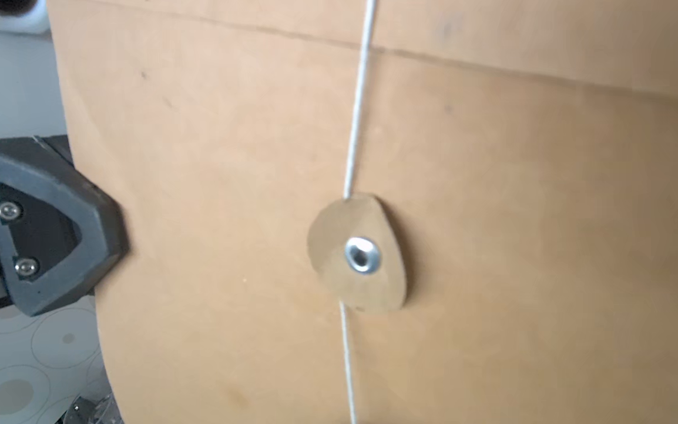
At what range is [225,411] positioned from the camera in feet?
0.447

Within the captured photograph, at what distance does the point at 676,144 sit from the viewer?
49 millimetres

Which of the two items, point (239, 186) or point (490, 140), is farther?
point (239, 186)

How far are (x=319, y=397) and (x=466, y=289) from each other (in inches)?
2.22

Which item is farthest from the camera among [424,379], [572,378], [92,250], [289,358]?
[92,250]

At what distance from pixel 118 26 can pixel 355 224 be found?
0.075 meters

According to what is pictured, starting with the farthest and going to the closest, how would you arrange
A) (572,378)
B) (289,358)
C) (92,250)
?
(92,250) → (289,358) → (572,378)

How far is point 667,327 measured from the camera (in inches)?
1.94

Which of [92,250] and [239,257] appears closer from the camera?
[239,257]

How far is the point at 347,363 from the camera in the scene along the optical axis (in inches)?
3.68

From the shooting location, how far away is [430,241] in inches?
2.76

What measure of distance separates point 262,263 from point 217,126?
0.105 feet

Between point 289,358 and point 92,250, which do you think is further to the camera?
point 92,250

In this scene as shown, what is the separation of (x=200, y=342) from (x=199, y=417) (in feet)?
0.138

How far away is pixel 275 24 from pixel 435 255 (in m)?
0.048

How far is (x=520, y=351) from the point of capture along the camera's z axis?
0.215ft

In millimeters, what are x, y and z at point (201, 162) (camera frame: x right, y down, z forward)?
(-33, -11, 96)

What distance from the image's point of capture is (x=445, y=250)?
0.069 metres

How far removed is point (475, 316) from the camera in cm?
7.0

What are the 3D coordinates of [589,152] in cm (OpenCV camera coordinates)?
(3.1, -0.7, 5.1)

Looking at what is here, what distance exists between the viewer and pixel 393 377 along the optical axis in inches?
3.41

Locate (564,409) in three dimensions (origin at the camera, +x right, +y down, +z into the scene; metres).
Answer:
(0.036, 0.029, 0.061)
